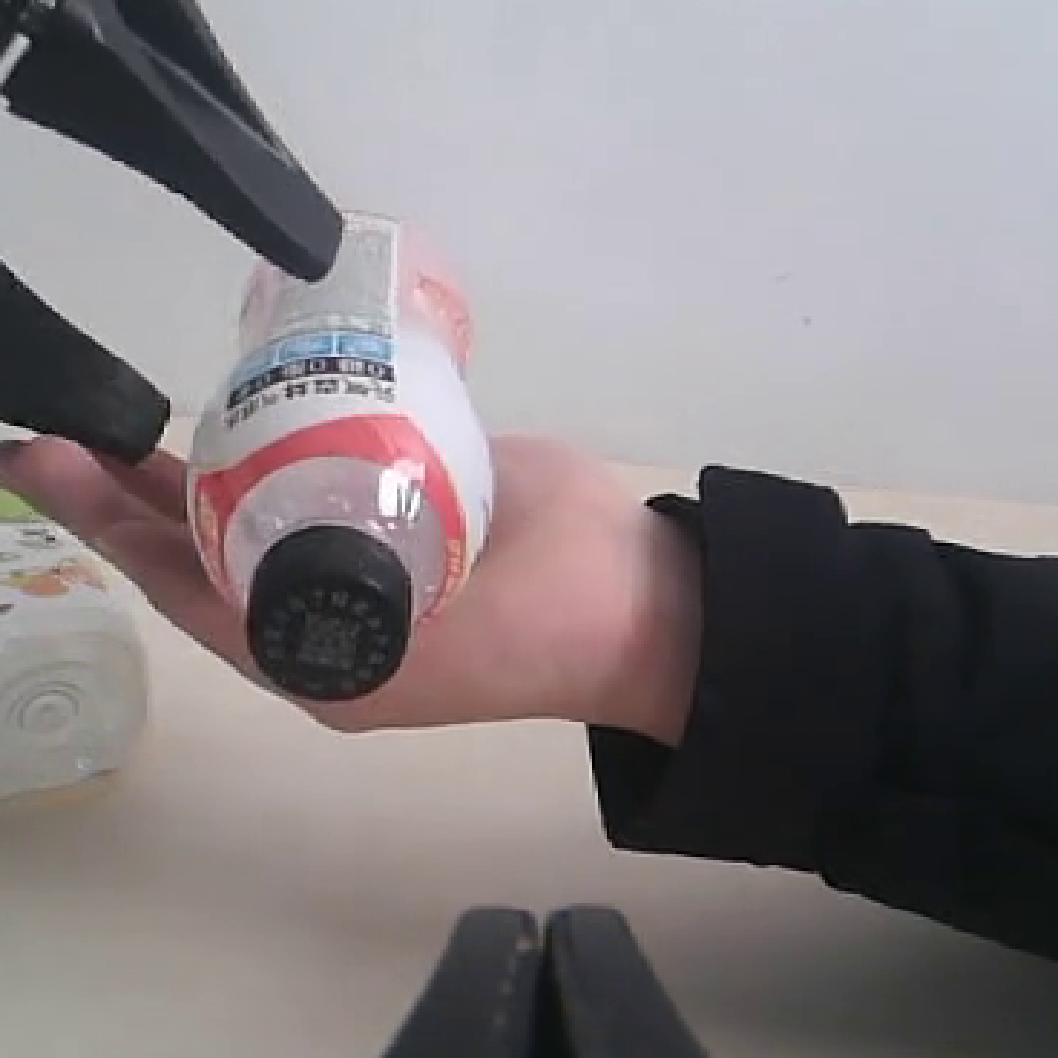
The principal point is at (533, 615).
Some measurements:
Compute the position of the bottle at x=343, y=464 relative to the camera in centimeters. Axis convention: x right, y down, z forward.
(-3.1, -2.5, 23.1)
